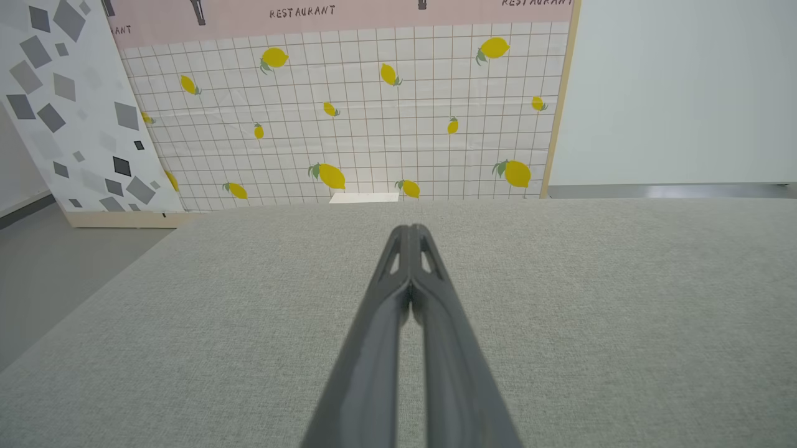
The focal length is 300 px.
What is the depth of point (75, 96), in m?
0.918
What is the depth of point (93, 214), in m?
1.178
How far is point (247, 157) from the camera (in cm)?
98.2
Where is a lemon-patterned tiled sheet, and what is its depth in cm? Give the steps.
Location: (302, 116)
Edge pixels: (147, 124), (556, 109)
Apparent size = sqrt((556 - 147)^2 + (124 - 109)^2) = 409 px
Real size: about 124.8 cm
Depth = focal length * real size / apparent size = 300 * 124.8 / 409 = 91.5 cm
